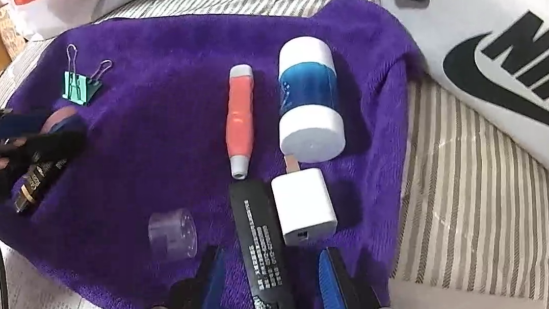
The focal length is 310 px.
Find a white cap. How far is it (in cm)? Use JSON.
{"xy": [312, 133], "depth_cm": 15.7}
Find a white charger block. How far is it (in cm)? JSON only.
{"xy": [307, 216], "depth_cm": 14.0}
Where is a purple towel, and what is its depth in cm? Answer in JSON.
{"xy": [154, 154], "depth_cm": 20.1}
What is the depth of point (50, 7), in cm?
26.7
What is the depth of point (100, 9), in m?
0.311
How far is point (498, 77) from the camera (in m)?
0.145
